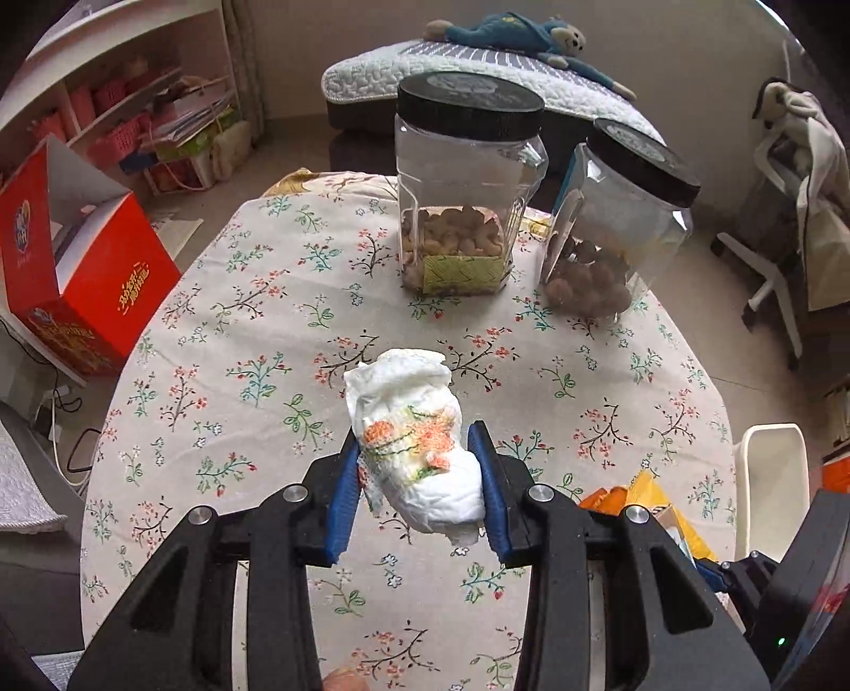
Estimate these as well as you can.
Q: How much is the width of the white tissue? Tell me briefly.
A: Around 0.03 m across.
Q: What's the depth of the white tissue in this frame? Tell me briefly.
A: Around 0.10 m.
